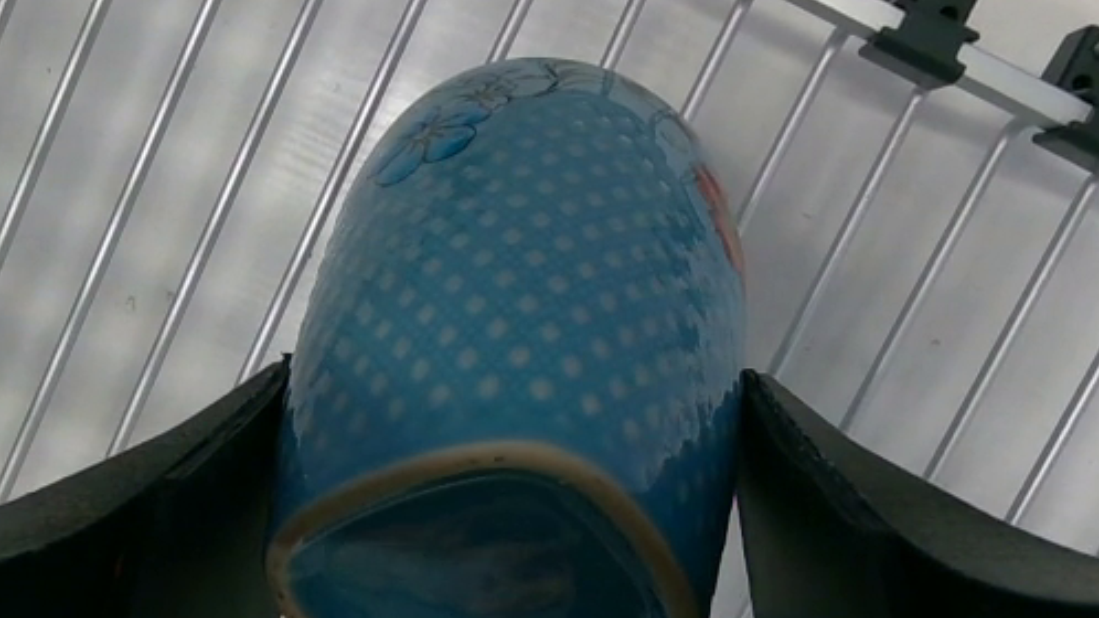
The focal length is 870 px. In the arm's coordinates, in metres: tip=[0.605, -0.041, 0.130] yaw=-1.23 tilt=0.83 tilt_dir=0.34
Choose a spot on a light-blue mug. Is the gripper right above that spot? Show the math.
Light-blue mug: pixel (519, 371)
Where the gripper would land: (527, 388)
Offset right in the picture ≈ 0.001 m
Offset up in the picture ≈ 0.010 m
Picture right, in the arm's axes = (cos(yaw), sin(yaw)) = (cos(-1.23), sin(-1.23)) = (0.334, -0.942)
Picture up, in the arm's axes = (-sin(yaw), cos(yaw)) = (0.942, 0.334)
Move = offset right × picture right + offset up × picture up = 0.001 × (0.334, -0.942) + 0.010 × (0.942, 0.334) = (0.010, 0.002) m
New position = tip + move = (0.605, -0.041) + (0.010, 0.002) = (0.615, -0.039) m
Distance to move = √(0.010² + 0.002²) = 0.010 m
Lined up (within 0.02 m)? 0.010 < 0.02, so yes
